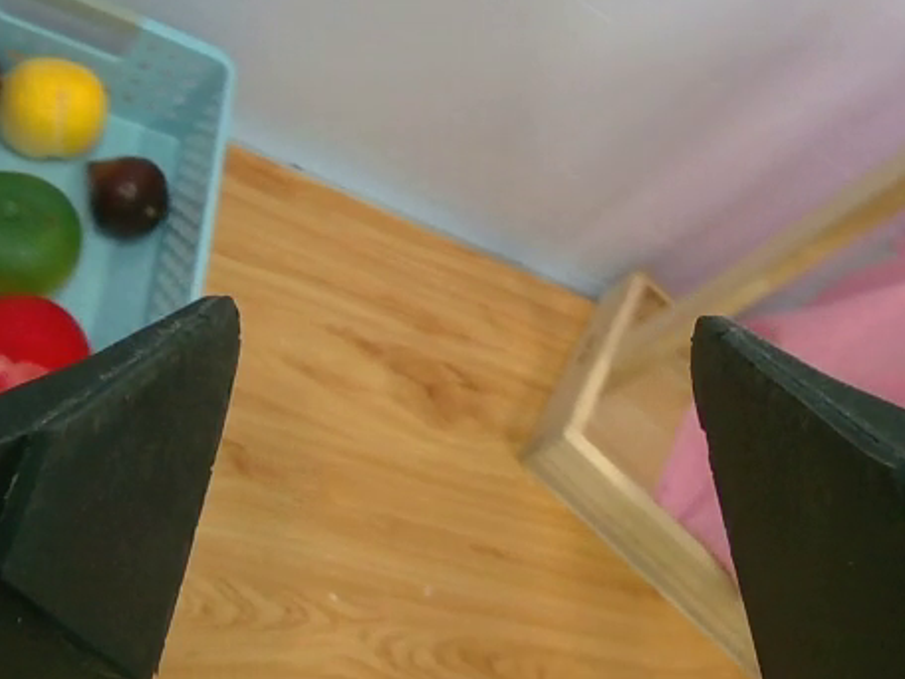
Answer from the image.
[request] Which half of the frame is the better place to drop a tool that must not touch the green fruit at (0,231), right or left?
A. right B. left
[reply] A.
[request] If this photo were rotated 180 degrees, which side would the blue basket at (167,80) be on, right or left?
A. left B. right
[reply] B.
